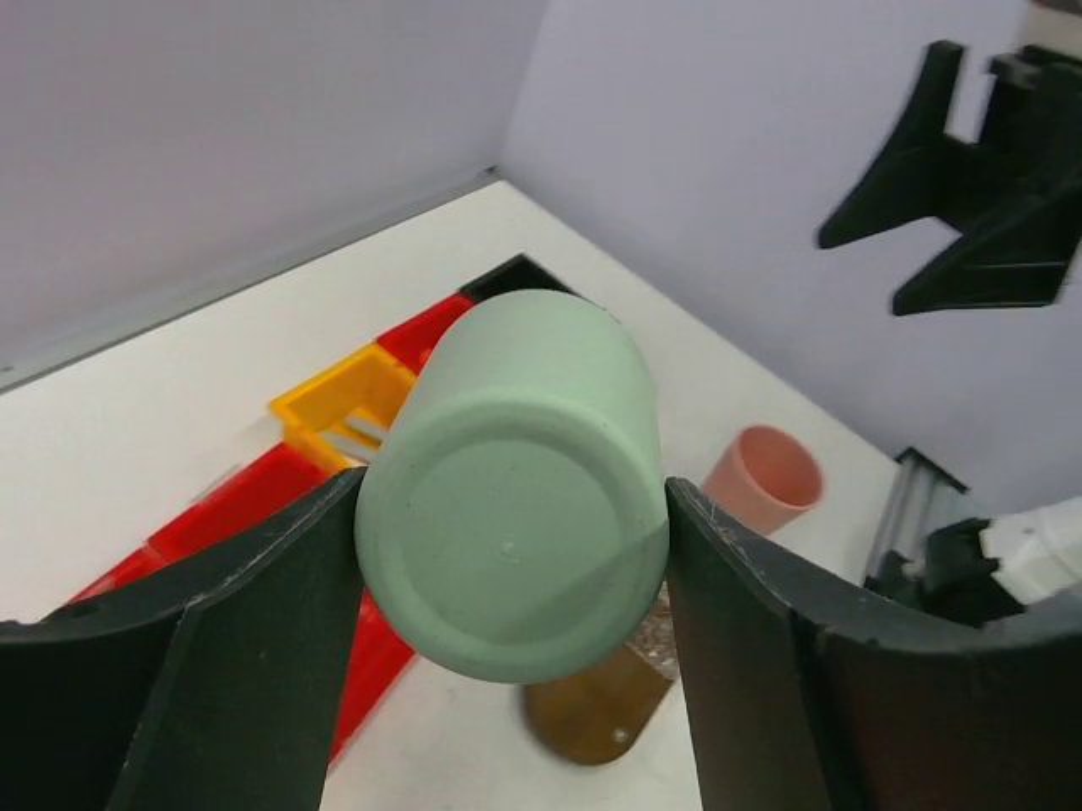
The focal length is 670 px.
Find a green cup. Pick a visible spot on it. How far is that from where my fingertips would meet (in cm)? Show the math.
Where the fingertips would meet: pixel (515, 489), depth ≈ 14.9 cm
Green cup: pixel (513, 519), depth ≈ 12.4 cm
Forward = object depth − fingertip depth = 12.4 − 14.9 = -2.5 cm
Right of the fingertips ≈ 0.0 cm
Down from the fingertips ≈ 0.3 cm
Total distance = √(forward² + right² + down²) = √((-2.5)² + 0.0² + 0.3²) = 2.5 cm
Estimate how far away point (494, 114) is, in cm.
95.6
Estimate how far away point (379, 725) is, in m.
0.477
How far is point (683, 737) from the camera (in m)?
0.546
